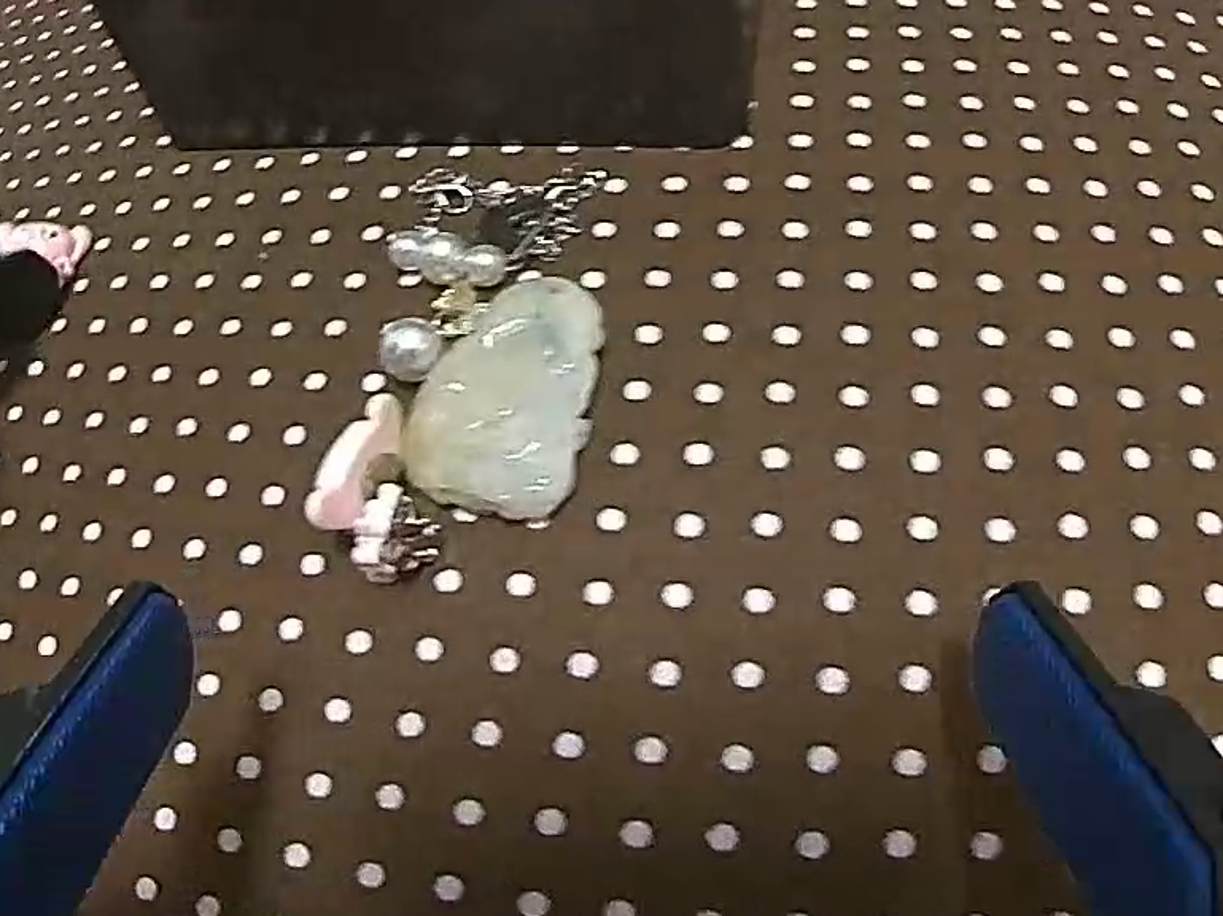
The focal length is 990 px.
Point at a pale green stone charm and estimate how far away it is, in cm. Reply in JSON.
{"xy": [498, 420], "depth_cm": 15.4}
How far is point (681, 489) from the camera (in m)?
0.15
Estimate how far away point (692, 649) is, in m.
0.13
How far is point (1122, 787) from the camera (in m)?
0.07
